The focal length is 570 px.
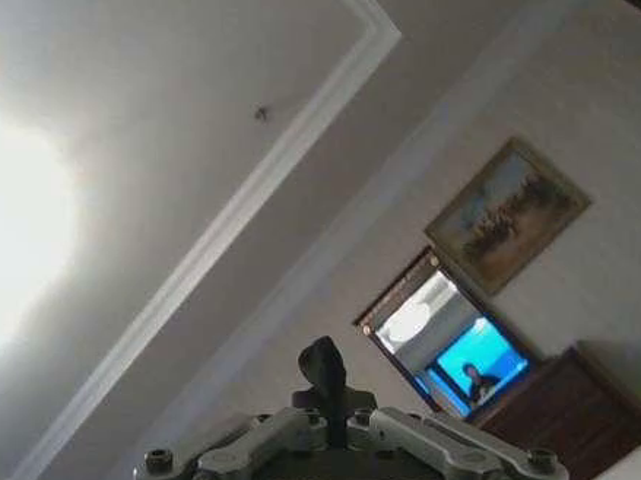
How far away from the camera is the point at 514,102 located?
362.1 centimetres

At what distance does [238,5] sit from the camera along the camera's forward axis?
7.489 ft

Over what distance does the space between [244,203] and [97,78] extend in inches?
49.66

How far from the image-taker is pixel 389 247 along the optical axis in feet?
12.76

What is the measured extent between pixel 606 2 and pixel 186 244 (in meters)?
2.81

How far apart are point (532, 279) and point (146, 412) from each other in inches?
114.37

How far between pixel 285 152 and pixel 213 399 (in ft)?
7.33

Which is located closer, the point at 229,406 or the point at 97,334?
the point at 97,334

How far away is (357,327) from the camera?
391.8 cm

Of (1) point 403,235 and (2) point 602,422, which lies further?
(1) point 403,235

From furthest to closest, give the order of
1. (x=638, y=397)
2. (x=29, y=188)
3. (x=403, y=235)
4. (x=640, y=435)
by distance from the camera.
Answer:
(x=403, y=235) > (x=638, y=397) > (x=640, y=435) > (x=29, y=188)

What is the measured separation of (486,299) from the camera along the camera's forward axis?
3.57 meters

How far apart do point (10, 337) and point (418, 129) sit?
2.68 m

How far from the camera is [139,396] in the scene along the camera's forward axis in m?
3.94

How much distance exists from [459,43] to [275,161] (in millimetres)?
1288

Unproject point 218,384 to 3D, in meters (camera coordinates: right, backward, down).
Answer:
(-0.792, -4.360, 1.122)

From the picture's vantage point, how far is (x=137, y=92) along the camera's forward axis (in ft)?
7.36

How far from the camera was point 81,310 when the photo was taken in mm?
2967

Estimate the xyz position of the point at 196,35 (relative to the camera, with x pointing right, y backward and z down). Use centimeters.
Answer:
(-48.3, -224.6, -79.2)

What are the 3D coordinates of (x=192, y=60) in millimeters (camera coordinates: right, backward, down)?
(-518, -2322, -721)

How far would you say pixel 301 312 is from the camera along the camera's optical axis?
4.14 metres

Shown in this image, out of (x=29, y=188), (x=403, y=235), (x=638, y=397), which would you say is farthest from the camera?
(x=403, y=235)

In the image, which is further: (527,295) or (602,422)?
(527,295)
